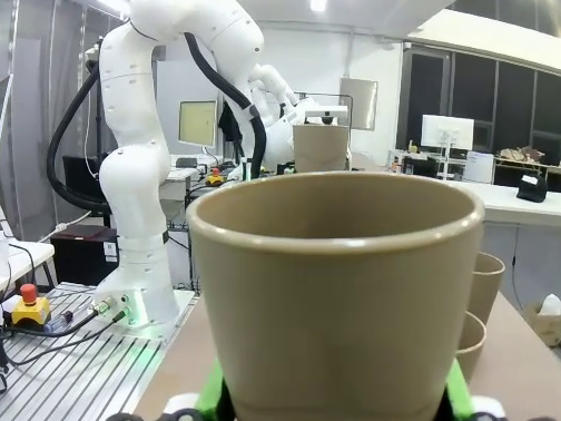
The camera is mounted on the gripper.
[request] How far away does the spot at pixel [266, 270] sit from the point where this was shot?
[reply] 7.8cm
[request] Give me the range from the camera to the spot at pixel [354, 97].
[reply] 563.9cm
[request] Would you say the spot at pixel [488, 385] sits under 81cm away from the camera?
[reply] yes
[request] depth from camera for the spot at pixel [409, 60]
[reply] 570.1cm
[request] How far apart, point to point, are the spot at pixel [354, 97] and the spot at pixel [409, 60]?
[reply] 114.5cm
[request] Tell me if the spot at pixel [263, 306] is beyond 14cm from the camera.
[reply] no
